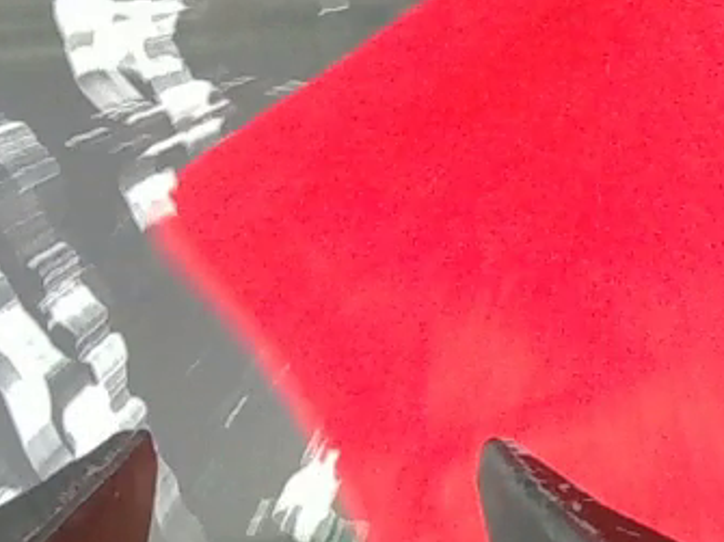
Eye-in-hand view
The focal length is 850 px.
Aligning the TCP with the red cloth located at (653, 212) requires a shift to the right.
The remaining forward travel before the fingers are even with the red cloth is 7 centimeters.
